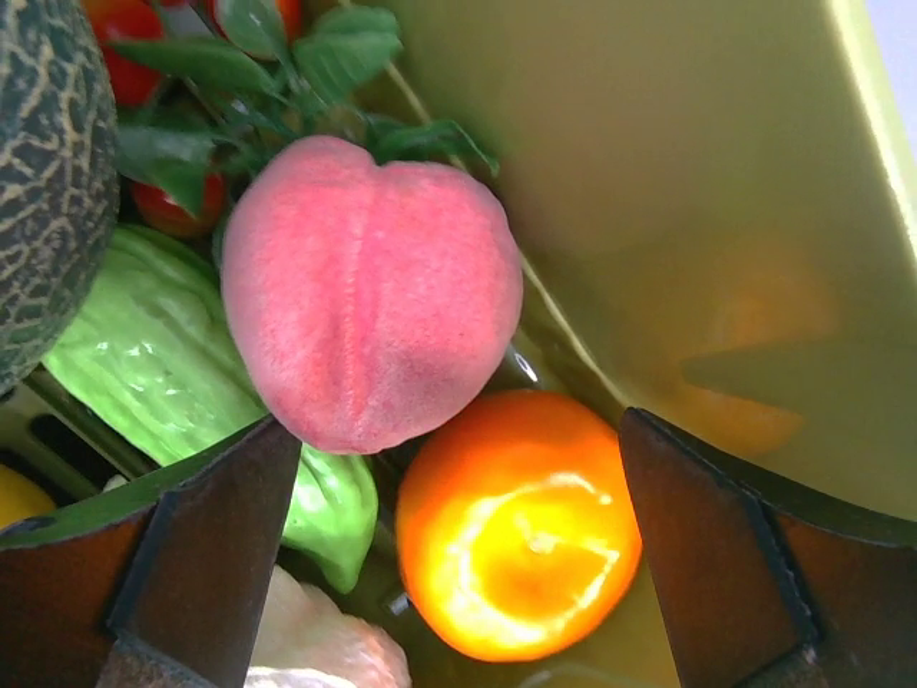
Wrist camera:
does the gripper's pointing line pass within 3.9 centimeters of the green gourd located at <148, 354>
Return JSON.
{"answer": false}
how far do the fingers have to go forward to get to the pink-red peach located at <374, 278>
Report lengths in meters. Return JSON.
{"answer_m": 0.006}
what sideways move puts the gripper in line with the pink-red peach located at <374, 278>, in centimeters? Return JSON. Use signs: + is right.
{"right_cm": -1.7}
